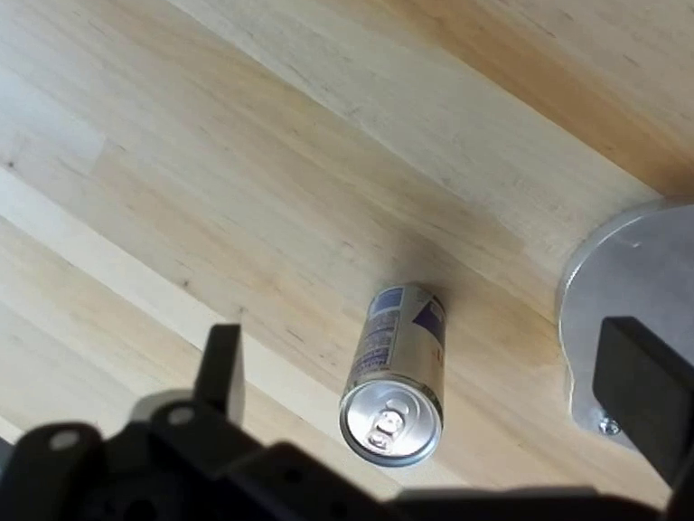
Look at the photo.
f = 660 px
Operator: Of the can at pixel [394, 418] and point [483, 476], which lies nearer to the camera? Tell me briefly.
Robot: The can at pixel [394, 418].
Operator: From the camera, how far is point [135, 240] (m)? Tell me briefly.
Robot: Approximately 0.47 metres.
Operator: Which object has the greater depth, point [304, 78] or point [330, 450]? Tell me briefly.
Robot: Point [330, 450] is farther.
Operator: does point [229, 310] exceed 0.2 metres in distance from the camera
Return a boolean.
Robot: true
Operator: Distance of point [61, 377] from the lens (m)? Tell me briefly.
Robot: I'd estimate 0.51 metres.
Operator: Judge whether point [623, 92] lies more than 0.2 metres away from the camera. Return a boolean.
Robot: true
Operator: dist point [483, 476] to the can at pixel [394, 418] (m)? Tell me briefly.
Robot: Looks like 0.19 metres.
